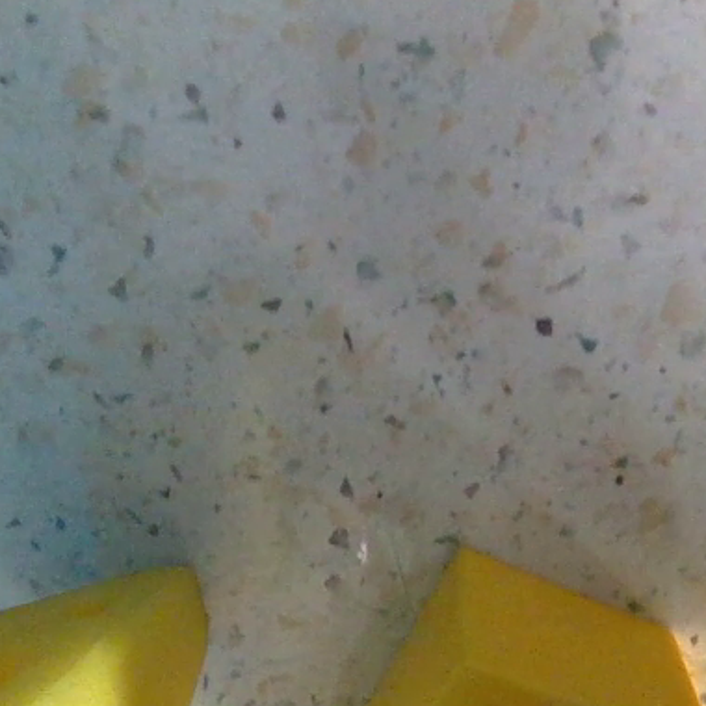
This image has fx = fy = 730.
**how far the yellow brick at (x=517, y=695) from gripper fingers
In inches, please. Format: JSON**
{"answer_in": 0.9}

